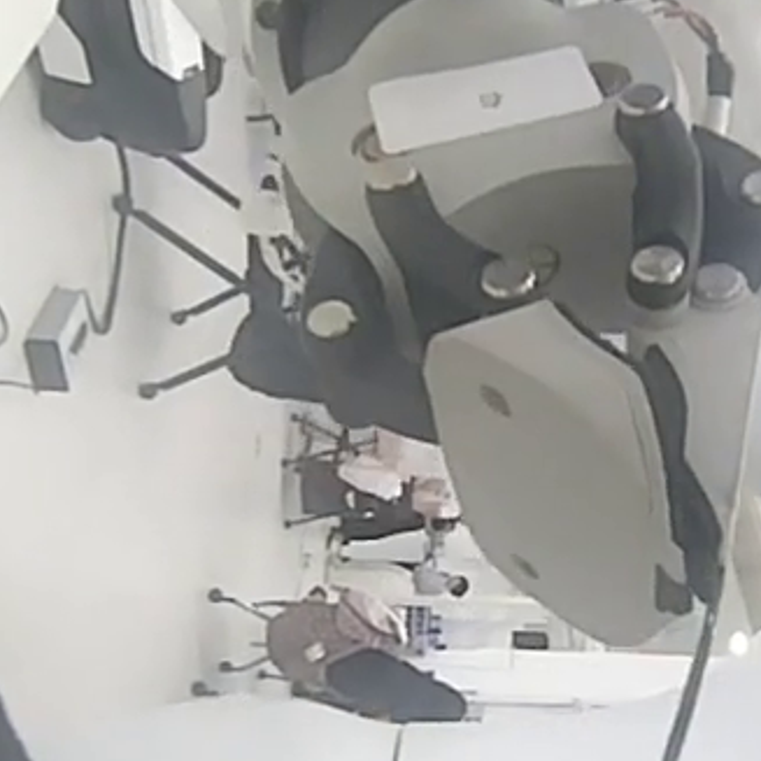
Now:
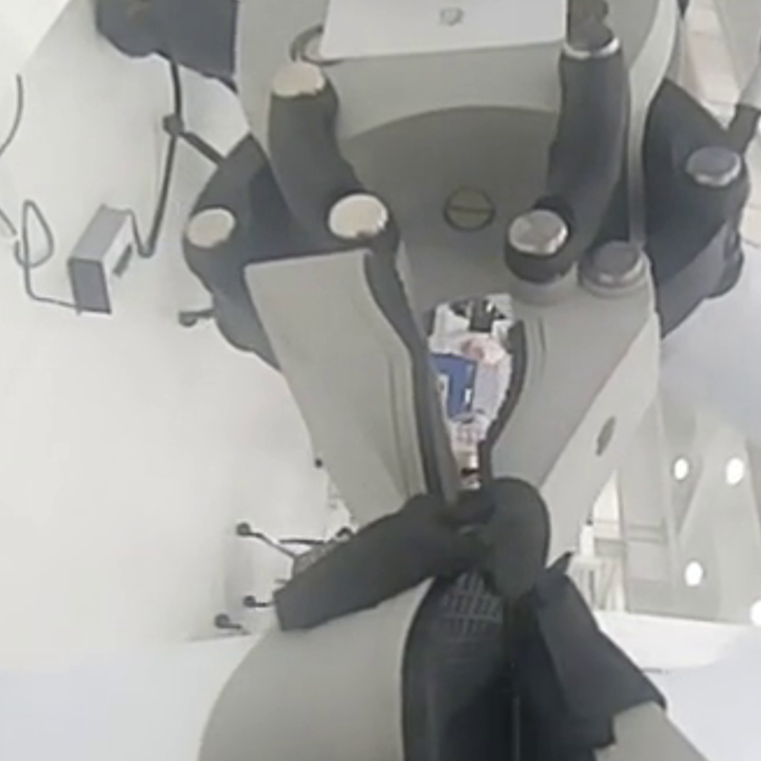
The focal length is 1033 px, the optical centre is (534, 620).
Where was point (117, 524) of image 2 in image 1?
[88, 597]
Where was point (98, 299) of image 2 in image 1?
[56, 377]
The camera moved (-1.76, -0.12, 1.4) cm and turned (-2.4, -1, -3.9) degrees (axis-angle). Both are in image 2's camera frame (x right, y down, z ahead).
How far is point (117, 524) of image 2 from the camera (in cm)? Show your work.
Same point in image 1: (88, 597)
Lens distortion: small
Corrected for the turn = (88, 597) rotated by (2.4, 1, 3.9) degrees = (112, 524)
Shift in x = 112 - 117 = -5 px, too small to triangulate
Depth: about 254.2 cm
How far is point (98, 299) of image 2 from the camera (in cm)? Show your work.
Same point in image 1: (56, 377)
Lens distortion: small
Corrected for the turn = (56, 377) rotated by (2.4, 1, 3.9) degrees = (91, 301)
Shift in x = 91 - 98 = -7 px, too small to triangulate
Depth: about 235.0 cm
